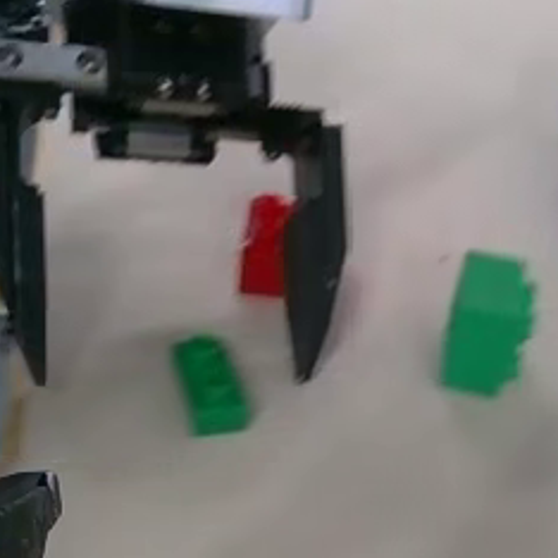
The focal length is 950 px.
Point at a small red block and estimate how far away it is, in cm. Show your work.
Location: (270, 246)
Opposite edges: (259, 294), (268, 194)
Span in the image = sqrt((268 - 259)**2 + (294 - 194)**2) = 100 px
Actual span ~ 3.3 cm
Distance = focal length * actual span / span in the image = 950 * 3.3 / 100 = 31.4 cm
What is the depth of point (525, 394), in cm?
28.9
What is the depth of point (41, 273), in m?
0.255
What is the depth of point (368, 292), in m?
0.317
